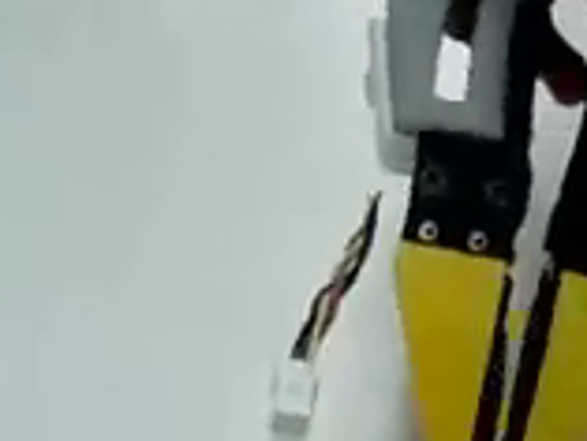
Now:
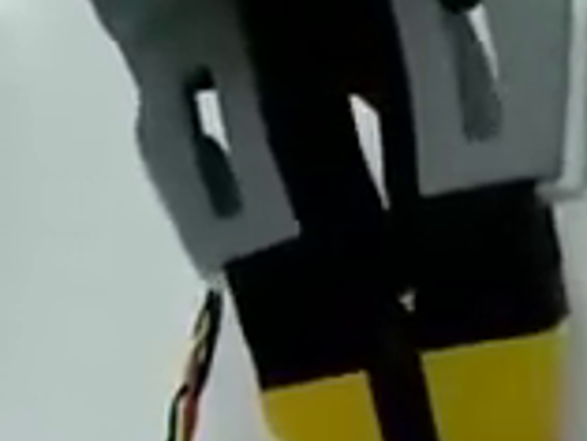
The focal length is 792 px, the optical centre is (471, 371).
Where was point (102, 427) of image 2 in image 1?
[241, 299]
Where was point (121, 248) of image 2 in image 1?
[284, 170]
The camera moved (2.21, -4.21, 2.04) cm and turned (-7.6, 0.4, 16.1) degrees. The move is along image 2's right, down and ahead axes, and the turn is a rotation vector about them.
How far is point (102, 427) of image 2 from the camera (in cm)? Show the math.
Match in image 1: (241, 299)
Lens distortion: too large to triangulate
Depth ≈ 18.3 cm
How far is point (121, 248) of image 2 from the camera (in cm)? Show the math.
Match in image 1: (284, 170)
Lens distortion: too large to triangulate
Depth ≈ 22.6 cm
